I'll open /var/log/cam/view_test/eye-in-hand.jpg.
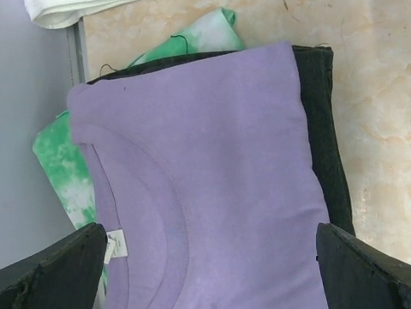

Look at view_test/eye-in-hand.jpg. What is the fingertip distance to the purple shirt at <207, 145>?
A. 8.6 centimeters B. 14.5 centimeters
B
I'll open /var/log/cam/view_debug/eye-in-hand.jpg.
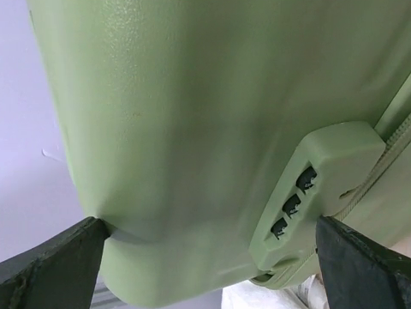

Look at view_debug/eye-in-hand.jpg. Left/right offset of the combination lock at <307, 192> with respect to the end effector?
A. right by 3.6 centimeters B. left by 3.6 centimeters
A
